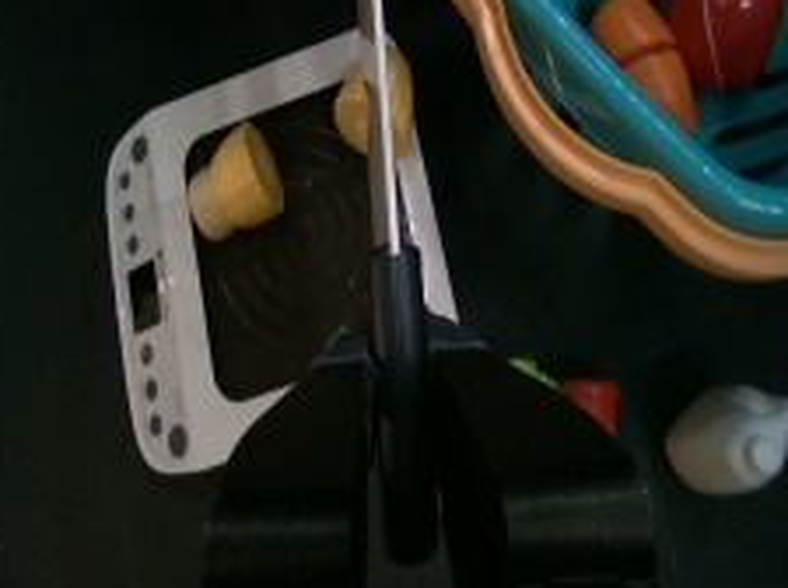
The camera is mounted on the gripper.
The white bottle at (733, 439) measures 5 cm across.
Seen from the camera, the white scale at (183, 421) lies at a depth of 29 cm.
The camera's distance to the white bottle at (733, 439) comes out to 24 cm.
